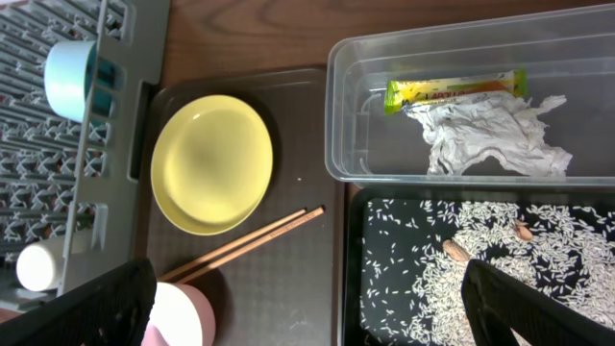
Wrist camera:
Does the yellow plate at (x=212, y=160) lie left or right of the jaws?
left
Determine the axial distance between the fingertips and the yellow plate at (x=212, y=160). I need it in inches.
12.6 in
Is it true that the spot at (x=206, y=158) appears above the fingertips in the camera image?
yes
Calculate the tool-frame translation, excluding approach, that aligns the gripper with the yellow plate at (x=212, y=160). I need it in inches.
5.0 in to the left; 3.6 in down
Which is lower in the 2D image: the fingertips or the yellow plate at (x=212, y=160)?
the fingertips
